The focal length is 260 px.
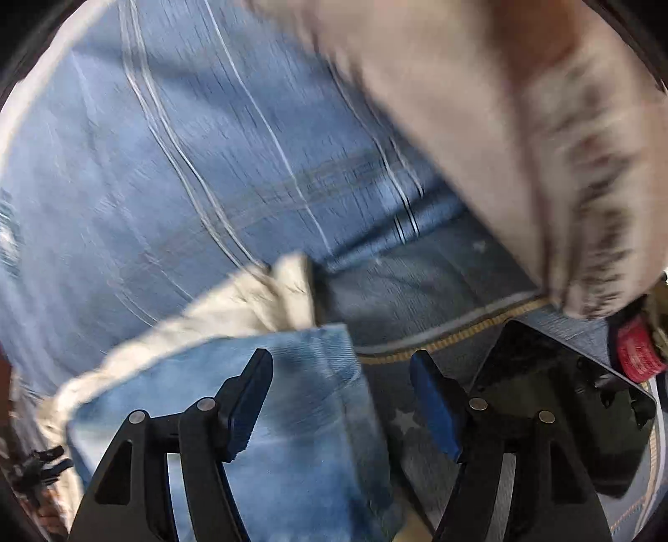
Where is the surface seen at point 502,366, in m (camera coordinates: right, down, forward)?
(0.103, 0.051, 0.132)

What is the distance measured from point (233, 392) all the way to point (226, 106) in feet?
0.604

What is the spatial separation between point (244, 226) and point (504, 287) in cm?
20.7

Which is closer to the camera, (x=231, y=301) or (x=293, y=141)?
(x=293, y=141)

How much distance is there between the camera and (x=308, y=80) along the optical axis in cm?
14.2

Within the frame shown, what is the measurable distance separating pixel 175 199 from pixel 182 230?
0.029 m

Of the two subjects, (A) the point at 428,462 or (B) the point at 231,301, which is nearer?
(A) the point at 428,462

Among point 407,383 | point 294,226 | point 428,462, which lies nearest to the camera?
point 428,462

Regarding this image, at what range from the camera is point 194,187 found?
0.170 metres

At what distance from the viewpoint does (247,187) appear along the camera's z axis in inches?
6.94

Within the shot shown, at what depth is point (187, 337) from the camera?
206 mm

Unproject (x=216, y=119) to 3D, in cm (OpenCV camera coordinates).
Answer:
(-8.8, -12.1, 14.4)

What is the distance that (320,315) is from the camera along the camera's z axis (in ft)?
0.652

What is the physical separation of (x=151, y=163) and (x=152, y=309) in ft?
0.517

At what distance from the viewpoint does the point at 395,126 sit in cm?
16.3

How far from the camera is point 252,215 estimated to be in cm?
19.0

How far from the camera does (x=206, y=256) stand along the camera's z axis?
20.6cm
